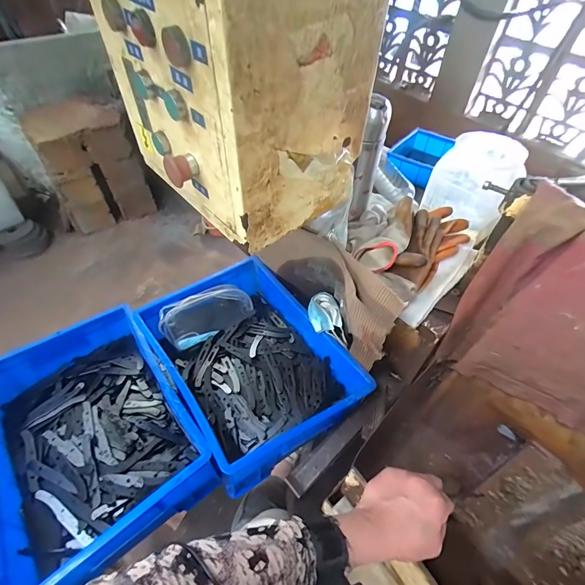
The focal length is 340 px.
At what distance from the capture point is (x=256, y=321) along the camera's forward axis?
2.644 feet

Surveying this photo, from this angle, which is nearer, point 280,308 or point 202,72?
point 202,72

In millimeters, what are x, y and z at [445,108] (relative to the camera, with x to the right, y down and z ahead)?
(1069, -1284, 2385)

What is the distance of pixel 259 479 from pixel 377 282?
1.339 ft

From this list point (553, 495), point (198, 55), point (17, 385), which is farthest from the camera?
point (17, 385)

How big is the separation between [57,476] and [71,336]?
0.827 feet

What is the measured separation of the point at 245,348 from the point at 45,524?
0.428 m

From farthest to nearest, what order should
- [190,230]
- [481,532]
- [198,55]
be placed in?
1. [190,230]
2. [481,532]
3. [198,55]

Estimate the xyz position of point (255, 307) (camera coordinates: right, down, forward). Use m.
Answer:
(-0.090, 0.036, 0.832)

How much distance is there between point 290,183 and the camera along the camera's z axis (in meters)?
0.417

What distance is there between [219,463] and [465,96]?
2.656 metres

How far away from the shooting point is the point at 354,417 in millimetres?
634

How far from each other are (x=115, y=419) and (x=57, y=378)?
169 millimetres

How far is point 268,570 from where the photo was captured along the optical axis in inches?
11.53

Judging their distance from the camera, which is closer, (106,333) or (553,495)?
(553,495)

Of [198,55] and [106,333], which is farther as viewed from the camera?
[106,333]

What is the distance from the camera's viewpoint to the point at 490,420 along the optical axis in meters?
0.538

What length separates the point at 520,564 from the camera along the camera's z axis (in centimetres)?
49.1

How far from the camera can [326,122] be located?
0.392 meters

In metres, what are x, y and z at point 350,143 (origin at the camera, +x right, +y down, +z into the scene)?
(0.077, -0.196, 0.447)

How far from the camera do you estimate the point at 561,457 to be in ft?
1.437

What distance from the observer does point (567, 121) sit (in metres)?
1.913

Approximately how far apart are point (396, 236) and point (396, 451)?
40.6 cm
